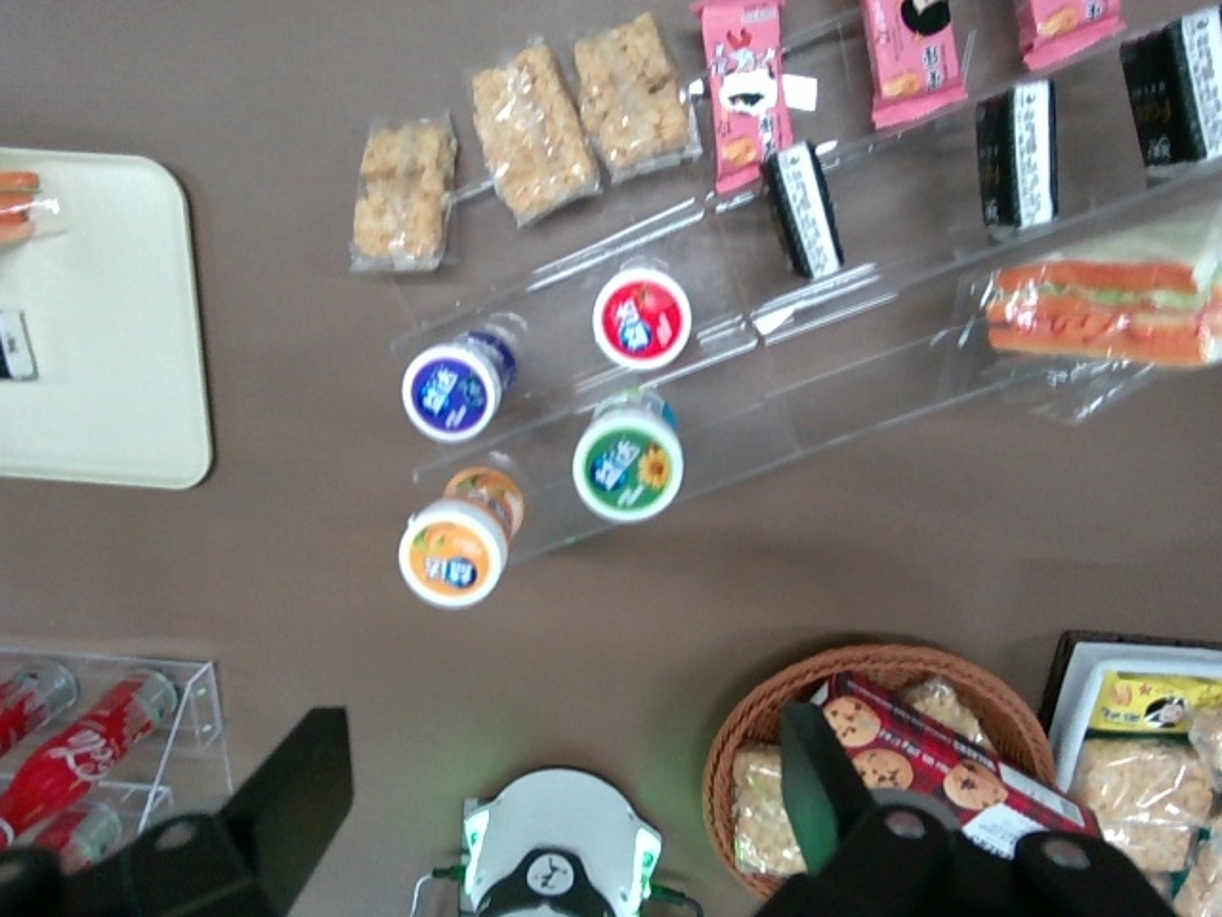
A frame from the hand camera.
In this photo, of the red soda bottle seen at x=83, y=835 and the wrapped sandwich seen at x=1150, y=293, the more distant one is the red soda bottle.
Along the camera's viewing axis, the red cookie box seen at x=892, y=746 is 0.567 m out.
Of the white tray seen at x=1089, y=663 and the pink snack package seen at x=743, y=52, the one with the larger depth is the white tray.
